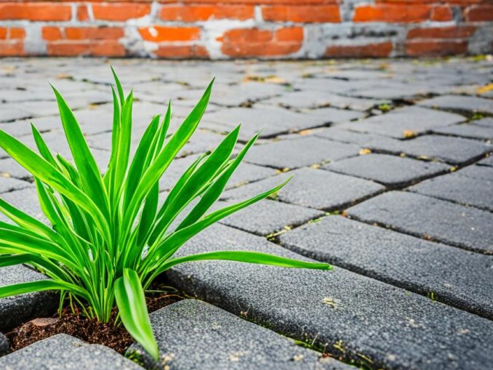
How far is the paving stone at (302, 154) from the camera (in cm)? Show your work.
Edges: (248, 162), (352, 145)
Actual size ≈ 16.1 cm
Apparent size = √((352 − 248)² + (162 − 145)²) = 105 px
Focal length ≈ 780 px
Distance from the camera = focal length × actual size ÷ apparent size = 780 × 16.1 ÷ 105 = 119.6 cm
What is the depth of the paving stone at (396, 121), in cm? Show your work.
Edges: (342, 127), (464, 117)
Actual size ≈ 21.9 cm
Apparent size = √((464 − 342)² + (127 − 117)²) = 122 px
Distance from the camera = focal length × actual size ÷ apparent size = 780 × 21.9 ÷ 122 = 140.0 cm
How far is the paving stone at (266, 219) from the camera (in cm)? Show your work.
Edges: (220, 222), (323, 212)
Actual size ≈ 11.0 cm
Apparent size = √((323 − 220)² + (222 − 212)²) = 103 px
Distance from the camera = focal length × actual size ÷ apparent size = 780 × 11.0 ÷ 103 = 83.3 cm
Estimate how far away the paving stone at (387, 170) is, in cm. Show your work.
Edges: (324, 167), (448, 168)
Actual size ≈ 16.9 cm
Apparent size = √((448 − 324)² + (168 − 167)²) = 124 px
Distance from the camera = focal length × actual size ÷ apparent size = 780 × 16.9 ÷ 124 = 106.3 cm
